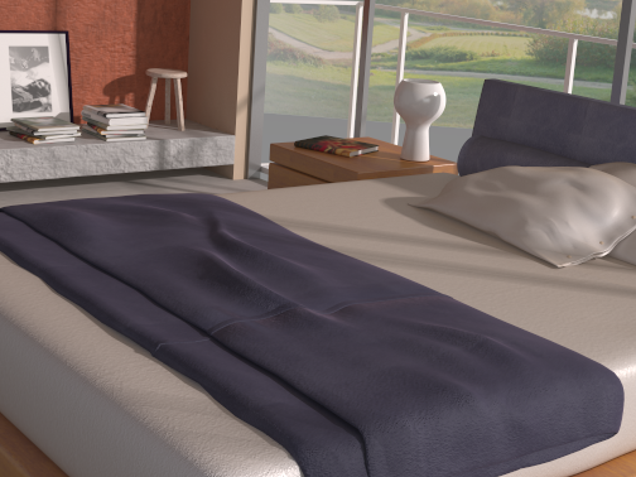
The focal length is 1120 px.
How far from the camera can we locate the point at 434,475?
2213 millimetres

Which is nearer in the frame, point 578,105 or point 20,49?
point 578,105

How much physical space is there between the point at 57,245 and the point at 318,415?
127 centimetres

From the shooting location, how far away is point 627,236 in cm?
345

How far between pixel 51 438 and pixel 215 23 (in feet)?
15.1

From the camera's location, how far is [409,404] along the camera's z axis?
7.30 feet

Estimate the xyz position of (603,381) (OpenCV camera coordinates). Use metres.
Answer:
(0.64, 0.32, 2.50)

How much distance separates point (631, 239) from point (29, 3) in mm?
4120

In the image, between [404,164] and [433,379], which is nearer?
[433,379]

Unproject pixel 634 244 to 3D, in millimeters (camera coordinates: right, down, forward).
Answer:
(979, 18, 3415)

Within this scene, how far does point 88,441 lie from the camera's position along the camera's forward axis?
7.55 feet

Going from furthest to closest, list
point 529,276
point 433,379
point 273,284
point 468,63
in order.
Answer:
point 468,63, point 529,276, point 273,284, point 433,379

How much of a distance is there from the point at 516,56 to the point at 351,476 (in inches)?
860

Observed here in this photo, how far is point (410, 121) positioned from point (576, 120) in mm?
812

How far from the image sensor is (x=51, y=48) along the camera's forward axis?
6.46 meters

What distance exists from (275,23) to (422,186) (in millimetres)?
19474

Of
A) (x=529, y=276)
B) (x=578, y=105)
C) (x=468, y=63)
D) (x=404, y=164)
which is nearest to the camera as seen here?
(x=529, y=276)

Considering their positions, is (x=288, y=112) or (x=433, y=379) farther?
(x=288, y=112)

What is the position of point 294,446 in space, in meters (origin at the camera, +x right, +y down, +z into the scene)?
(-0.04, 0.38, 2.07)

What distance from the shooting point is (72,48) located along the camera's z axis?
6.57 meters

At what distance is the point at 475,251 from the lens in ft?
11.3

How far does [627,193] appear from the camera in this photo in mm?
3532

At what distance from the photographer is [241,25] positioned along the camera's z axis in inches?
257
